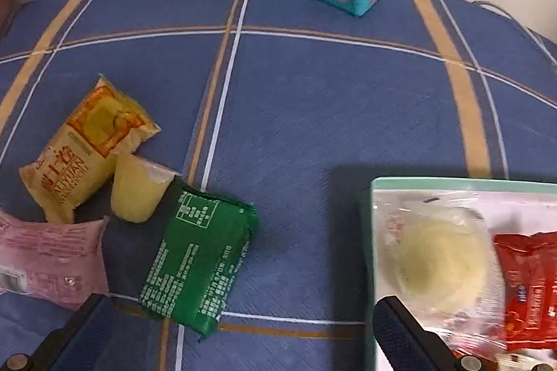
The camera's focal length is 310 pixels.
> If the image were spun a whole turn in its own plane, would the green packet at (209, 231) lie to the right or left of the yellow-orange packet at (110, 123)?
right
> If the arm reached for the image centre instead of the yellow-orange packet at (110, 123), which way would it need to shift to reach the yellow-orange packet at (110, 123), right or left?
left
